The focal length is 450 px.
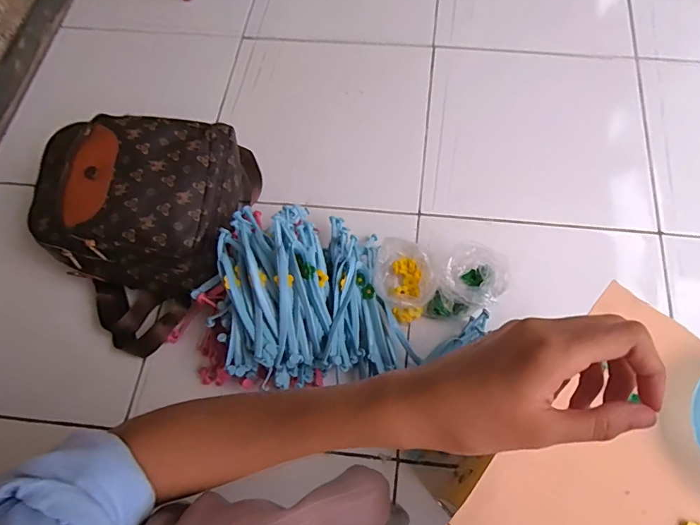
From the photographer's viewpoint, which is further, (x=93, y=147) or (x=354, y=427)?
(x=93, y=147)

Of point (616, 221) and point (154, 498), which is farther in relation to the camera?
point (616, 221)

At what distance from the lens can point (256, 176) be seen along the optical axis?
802mm

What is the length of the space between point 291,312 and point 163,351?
0.784 feet

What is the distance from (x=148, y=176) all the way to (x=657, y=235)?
776mm

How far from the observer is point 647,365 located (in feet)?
0.647

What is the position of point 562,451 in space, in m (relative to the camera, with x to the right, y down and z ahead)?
(0.181, 0.161, 0.353)

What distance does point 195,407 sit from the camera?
0.285 metres

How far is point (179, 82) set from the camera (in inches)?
35.70

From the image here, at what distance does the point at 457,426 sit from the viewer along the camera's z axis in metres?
0.210

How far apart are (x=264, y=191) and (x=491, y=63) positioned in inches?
19.48

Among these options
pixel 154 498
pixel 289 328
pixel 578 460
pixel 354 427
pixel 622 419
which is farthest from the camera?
pixel 289 328

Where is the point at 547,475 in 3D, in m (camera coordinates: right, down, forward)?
(0.166, 0.179, 0.348)

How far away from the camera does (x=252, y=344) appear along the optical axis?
1.933 ft

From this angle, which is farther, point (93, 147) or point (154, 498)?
point (93, 147)

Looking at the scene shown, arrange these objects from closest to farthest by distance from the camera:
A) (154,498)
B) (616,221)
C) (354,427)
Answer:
1. (354,427)
2. (154,498)
3. (616,221)

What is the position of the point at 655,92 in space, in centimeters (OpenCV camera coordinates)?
(58.3, -32.1, 84.5)

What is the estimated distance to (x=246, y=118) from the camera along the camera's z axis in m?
0.878

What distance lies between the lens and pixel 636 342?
19.6 centimetres

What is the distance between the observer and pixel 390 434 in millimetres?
223

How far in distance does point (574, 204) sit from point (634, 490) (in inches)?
27.70

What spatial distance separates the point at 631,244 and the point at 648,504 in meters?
0.471

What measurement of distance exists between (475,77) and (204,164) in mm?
530
